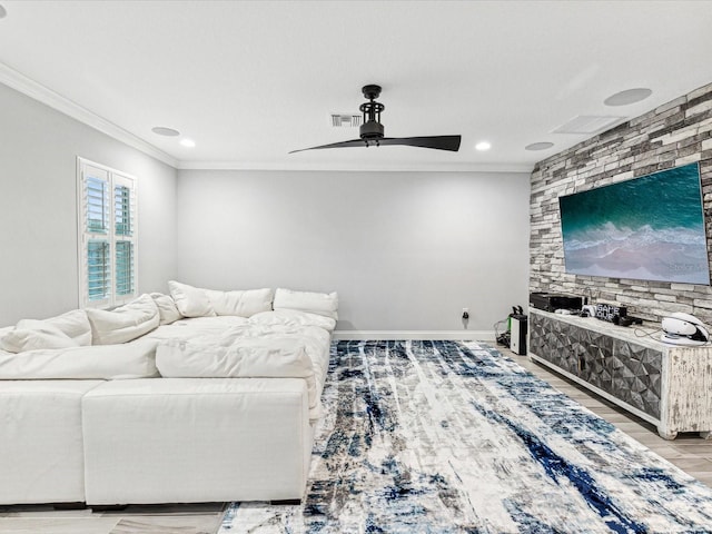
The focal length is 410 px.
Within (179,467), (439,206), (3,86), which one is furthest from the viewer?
(439,206)

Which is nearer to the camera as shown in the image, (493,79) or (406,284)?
(493,79)

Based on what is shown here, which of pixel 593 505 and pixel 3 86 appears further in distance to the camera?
pixel 3 86

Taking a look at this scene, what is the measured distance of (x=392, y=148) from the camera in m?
4.85

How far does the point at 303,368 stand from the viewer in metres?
2.12

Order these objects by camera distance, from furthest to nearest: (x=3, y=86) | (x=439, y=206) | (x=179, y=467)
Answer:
(x=439, y=206)
(x=3, y=86)
(x=179, y=467)

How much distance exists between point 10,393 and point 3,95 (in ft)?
7.17

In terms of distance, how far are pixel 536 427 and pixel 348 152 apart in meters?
3.75

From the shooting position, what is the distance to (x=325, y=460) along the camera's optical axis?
250 cm

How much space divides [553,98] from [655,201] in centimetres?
120

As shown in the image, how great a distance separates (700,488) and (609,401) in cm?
136

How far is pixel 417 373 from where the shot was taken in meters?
4.28

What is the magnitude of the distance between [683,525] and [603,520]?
353 mm

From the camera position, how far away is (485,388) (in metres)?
3.81

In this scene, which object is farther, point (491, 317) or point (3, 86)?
point (491, 317)

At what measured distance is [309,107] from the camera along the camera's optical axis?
3.53 metres

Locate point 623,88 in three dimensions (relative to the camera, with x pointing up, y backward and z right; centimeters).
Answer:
(135, -307, 202)

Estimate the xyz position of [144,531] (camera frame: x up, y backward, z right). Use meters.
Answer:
(-1.22, -1.87, -0.98)

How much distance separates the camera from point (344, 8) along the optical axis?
82.1 inches

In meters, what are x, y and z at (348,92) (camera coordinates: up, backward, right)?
(1.37, -3.20, -0.06)

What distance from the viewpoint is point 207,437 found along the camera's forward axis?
193 centimetres

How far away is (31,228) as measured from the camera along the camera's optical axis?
3080 millimetres

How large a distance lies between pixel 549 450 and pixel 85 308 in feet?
12.9
